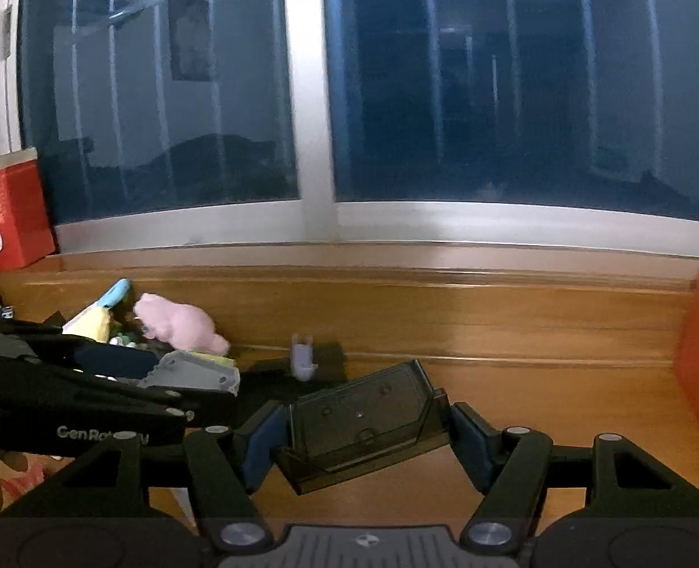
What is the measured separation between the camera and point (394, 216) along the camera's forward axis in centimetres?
49.1

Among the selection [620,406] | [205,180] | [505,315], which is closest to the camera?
[620,406]

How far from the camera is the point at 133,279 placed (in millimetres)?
484

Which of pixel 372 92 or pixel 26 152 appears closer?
pixel 372 92

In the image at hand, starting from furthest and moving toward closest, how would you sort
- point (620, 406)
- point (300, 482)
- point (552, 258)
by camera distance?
point (552, 258)
point (620, 406)
point (300, 482)

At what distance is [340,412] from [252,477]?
48mm

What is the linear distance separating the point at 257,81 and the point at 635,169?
1.578 ft

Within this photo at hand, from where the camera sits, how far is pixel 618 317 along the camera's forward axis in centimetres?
35.9

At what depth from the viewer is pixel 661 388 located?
0.327 metres

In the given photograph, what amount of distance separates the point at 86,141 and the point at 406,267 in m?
0.591

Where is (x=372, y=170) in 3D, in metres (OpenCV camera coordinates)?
(0.027, -0.134, 0.486)

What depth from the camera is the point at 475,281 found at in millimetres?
389

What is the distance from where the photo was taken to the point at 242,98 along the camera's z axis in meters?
0.509

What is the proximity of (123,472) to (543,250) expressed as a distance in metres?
0.472

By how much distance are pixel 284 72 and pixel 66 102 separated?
44.7 centimetres

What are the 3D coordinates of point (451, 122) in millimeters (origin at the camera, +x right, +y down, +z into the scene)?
(113, -185, 446)

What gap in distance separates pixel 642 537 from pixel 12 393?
16.3 cm

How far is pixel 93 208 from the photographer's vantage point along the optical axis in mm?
644

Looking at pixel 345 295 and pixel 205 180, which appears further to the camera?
pixel 205 180

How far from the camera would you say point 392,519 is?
0.245 metres

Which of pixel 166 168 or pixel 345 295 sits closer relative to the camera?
pixel 345 295

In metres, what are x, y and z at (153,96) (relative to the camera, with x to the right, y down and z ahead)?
(-0.296, -0.284, 0.541)

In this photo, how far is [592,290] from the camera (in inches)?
14.10
